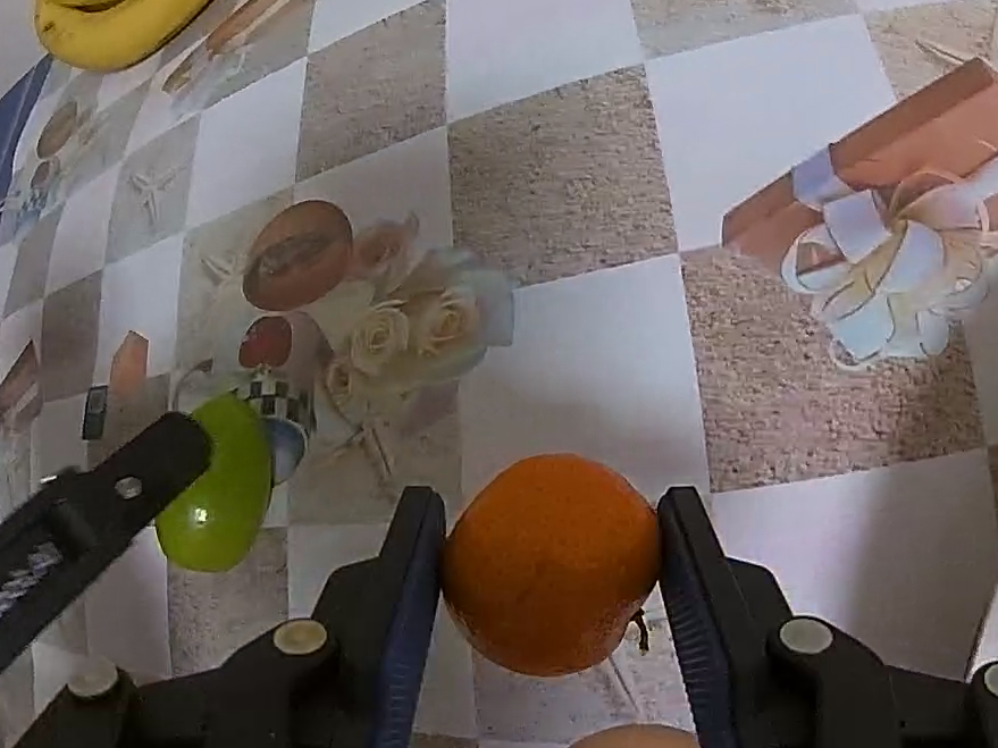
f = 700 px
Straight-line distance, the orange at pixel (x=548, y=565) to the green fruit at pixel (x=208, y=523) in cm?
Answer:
Approximately 13.4 centimeters.
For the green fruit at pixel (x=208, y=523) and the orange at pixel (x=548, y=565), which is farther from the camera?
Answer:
The green fruit.
